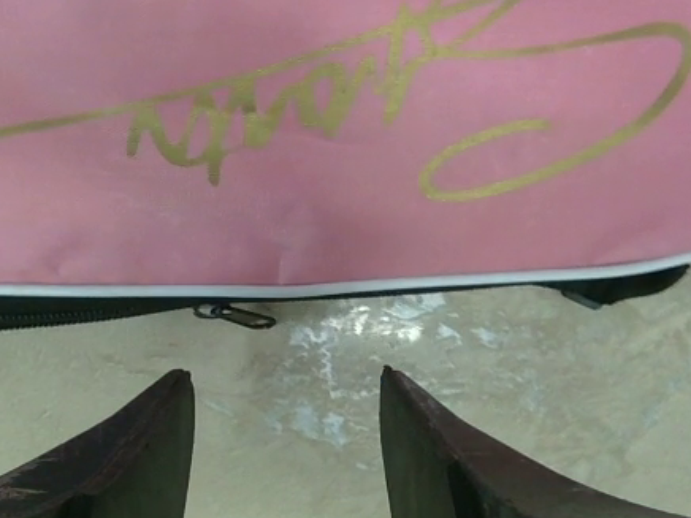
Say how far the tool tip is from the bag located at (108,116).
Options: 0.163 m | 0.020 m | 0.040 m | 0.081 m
0.081 m
